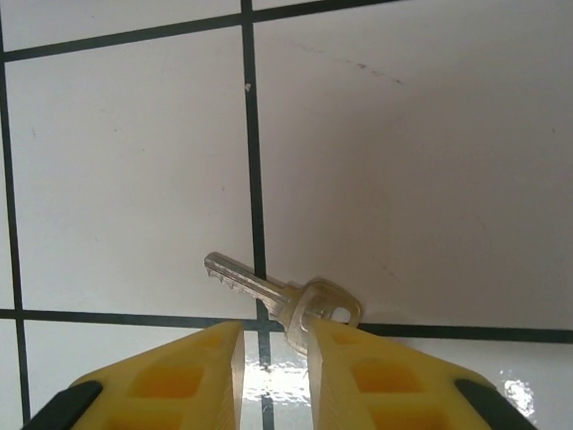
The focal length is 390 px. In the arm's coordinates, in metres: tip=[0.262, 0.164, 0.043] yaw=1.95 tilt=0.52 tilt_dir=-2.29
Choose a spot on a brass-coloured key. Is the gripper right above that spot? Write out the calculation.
Brass-coloured key: pixel (290, 303)
Spot straight below the gripper: (301, 303)
Error right in the picture ≈ -0.004 m
Error up in the picture ≈ -0.001 m
Picture right, in the arm's axes = (cos(yaw), sin(yaw)) = (cos(1.95), sin(1.95)) = (-0.370, 0.929)
Picture up, in the arm's axes = (-sin(yaw), cos(yaw)) = (-0.929, -0.370)
Move = error right * picture right + error up * picture up = -0.004 * (-0.370, 0.929) + (-0.001) * (-0.929, -0.370) = (0.002, -0.003) m
Target = tip + move = (0.262, 0.164) + (0.002, -0.003) = (0.264, 0.161) m
Length of the move = sqrt(0.002^2 + (-0.003)^2) = 0.004 m
Lined up (within 0.02 m)? 0.004 < 0.02, so yes
